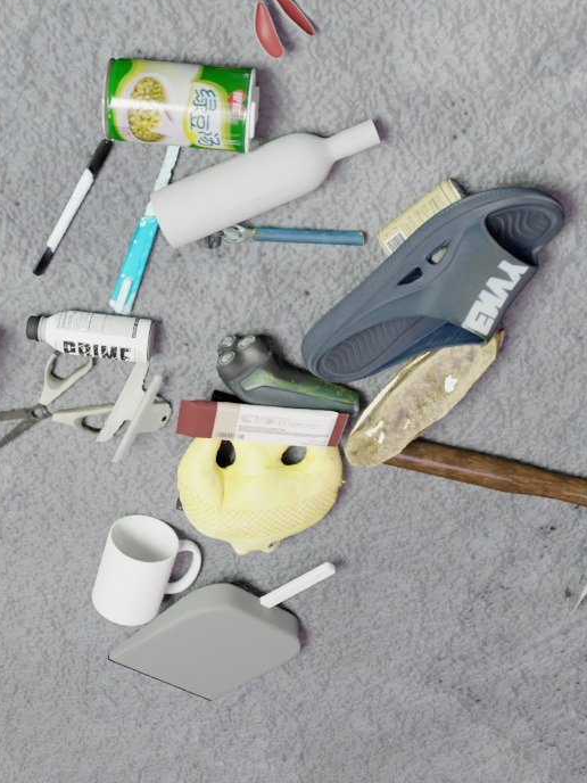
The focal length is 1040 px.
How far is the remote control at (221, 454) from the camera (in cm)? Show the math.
Opposite edges: (218, 389), (180, 510)
Actual size across the view ~ 12.8 cm
Size in the image = sqrt((218 - 180)**2 + (510 - 389)**2) = 127 px
Distance = focal length * actual size / size in the image = 1040 * 12.8 / 127 = 104.8 cm
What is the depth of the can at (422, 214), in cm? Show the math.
Opposite edges: (379, 246), (458, 184)
Actual size across the view ~ 8.8 cm
Size in the image = sqrt((458 - 379)**2 + (246 - 184)**2) = 100 px
Distance = focal length * actual size / size in the image = 1040 * 8.8 / 100 = 91.5 cm
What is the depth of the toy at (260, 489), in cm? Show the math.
Opposite edges: (176, 479), (344, 480)
Actual size across the view ~ 16.9 cm
Size in the image = sqrt((344 - 176)**2 + (480 - 479)**2) = 168 px
Distance = focal length * actual size / size in the image = 1040 * 16.9 / 168 = 104.6 cm
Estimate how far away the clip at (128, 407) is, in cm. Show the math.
Opposite edges: (163, 372), (115, 462)
Actual size across the view ~ 10.0 cm
Size in the image = sqrt((163 - 115)**2 + (462 - 372)**2) = 102 px
Distance = focal length * actual size / size in the image = 1040 * 10.0 / 102 = 102.0 cm
